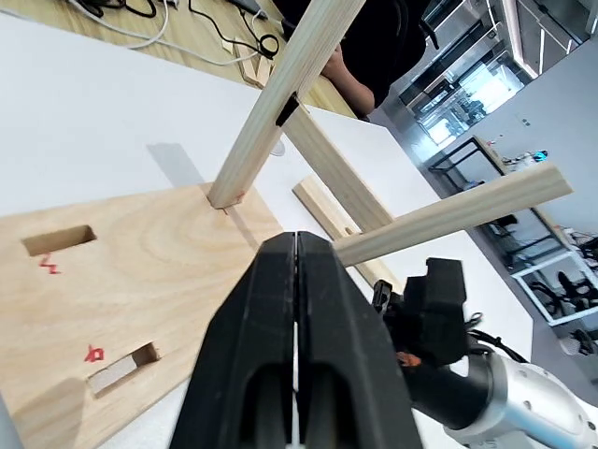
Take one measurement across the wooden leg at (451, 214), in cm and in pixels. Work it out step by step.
Real size ≈ 2.2 cm
Opposite edges: (446, 199), (457, 230)
Size in pixels = √((457 - 446)² + (230 - 199)²) = 33 px
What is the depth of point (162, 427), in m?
0.18
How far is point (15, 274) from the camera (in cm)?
16.1
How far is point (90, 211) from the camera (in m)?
0.20
